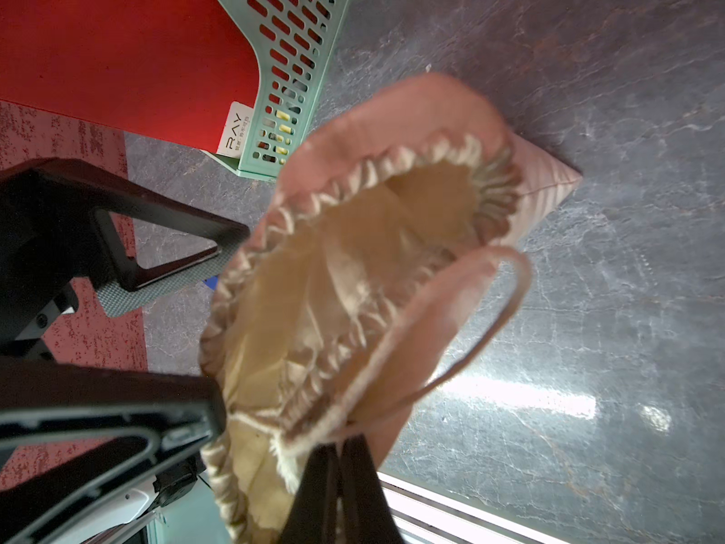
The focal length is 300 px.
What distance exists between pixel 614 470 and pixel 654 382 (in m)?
0.08

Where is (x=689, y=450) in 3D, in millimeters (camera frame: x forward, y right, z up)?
(261, 251, -128)

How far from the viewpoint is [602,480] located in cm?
28.9

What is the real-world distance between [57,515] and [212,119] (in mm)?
331

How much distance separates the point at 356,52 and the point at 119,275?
0.34m

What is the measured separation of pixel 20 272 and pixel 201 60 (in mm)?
246

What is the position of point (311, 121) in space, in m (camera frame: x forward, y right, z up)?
(0.388, -0.067, 0.182)

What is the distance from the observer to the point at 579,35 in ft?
0.85

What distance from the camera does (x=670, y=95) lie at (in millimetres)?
242

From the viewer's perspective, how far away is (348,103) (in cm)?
36.0

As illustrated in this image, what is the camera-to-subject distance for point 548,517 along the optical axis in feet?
1.02

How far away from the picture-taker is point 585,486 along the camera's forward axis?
0.30m

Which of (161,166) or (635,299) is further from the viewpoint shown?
(161,166)

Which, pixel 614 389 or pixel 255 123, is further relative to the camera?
pixel 255 123

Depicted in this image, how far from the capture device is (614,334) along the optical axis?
0.896ft

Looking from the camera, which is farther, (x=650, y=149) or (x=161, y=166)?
(x=161, y=166)

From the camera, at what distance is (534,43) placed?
275 millimetres
